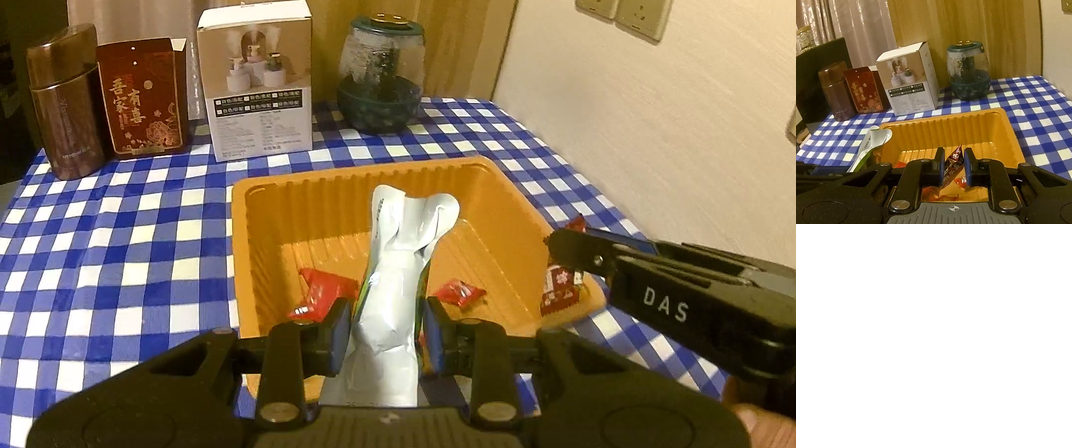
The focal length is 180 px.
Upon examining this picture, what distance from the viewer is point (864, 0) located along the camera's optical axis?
1228 millimetres

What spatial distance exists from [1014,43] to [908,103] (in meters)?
0.402

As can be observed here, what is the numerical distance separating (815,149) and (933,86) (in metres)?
0.425

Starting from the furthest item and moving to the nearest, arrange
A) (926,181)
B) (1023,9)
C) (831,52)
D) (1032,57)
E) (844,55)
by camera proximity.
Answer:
1. (844,55)
2. (831,52)
3. (1032,57)
4. (1023,9)
5. (926,181)

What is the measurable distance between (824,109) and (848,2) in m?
1.003

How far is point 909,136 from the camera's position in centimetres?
39.6

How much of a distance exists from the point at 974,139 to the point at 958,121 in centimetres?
5.2

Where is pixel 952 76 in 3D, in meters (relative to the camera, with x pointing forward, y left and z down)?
(0.518, -0.053, -0.101)

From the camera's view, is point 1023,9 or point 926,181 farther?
point 1023,9

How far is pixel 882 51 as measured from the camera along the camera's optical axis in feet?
4.809

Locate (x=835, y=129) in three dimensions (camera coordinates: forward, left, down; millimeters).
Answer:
(567, 345, 60)

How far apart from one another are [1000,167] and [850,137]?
512 mm

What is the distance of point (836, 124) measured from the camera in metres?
0.593

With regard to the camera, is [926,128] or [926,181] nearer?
[926,181]

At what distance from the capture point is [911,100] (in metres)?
0.530

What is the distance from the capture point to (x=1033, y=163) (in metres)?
0.288

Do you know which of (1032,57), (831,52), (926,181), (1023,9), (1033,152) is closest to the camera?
(926,181)

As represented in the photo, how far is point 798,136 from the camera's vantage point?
4.006 ft

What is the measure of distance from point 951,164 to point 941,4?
527 mm

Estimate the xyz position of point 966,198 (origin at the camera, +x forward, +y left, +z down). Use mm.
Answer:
(241, -45, 126)

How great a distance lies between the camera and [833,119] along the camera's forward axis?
63.5cm

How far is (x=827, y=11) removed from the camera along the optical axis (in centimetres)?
122.6

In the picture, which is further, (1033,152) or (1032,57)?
(1032,57)
